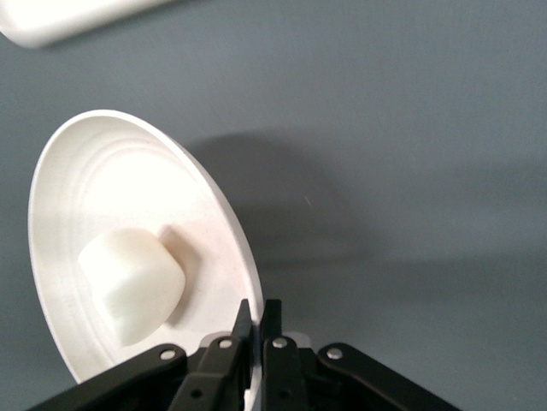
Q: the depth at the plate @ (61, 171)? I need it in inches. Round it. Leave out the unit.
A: 8
